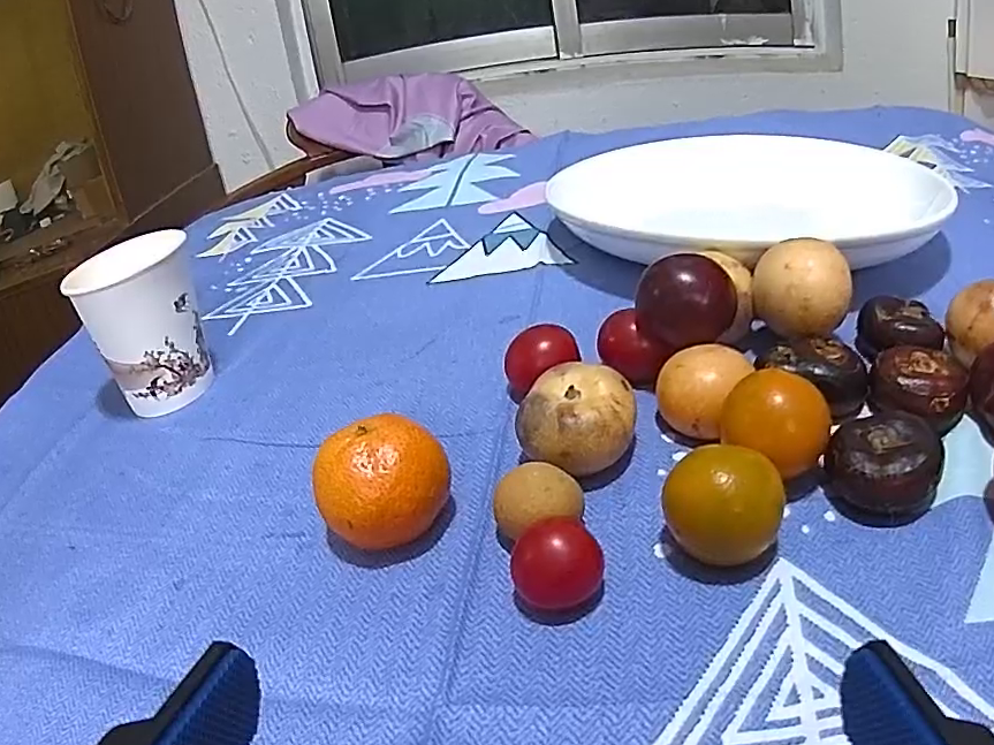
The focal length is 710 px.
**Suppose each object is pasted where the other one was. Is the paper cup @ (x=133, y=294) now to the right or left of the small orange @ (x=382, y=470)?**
right

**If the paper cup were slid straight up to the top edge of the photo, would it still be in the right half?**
no

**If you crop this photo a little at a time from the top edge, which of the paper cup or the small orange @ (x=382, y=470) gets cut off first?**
the paper cup

